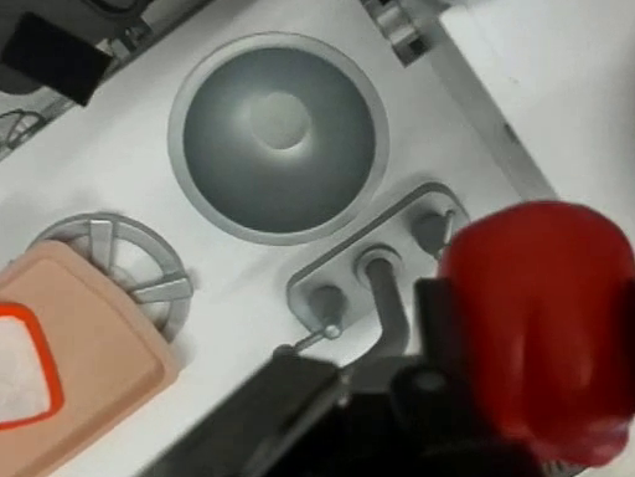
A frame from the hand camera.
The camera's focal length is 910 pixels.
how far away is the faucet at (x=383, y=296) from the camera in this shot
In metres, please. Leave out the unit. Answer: 0.660
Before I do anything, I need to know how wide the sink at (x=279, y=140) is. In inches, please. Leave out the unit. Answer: 6.3
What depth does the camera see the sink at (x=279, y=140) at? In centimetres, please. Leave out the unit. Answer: 69.4
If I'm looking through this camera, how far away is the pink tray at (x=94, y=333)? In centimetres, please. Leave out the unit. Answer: 69.9
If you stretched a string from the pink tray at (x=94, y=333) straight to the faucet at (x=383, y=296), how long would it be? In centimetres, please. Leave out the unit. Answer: 22.8
